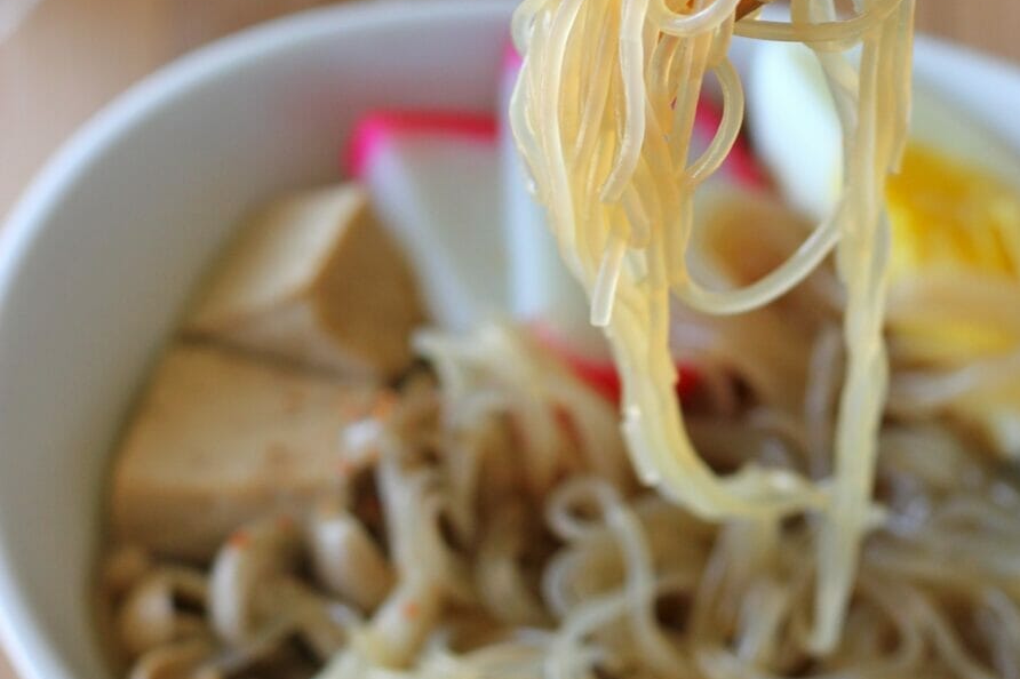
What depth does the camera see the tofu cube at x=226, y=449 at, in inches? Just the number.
13

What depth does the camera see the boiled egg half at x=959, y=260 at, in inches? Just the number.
12

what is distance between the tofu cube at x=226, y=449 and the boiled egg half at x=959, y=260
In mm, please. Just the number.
79

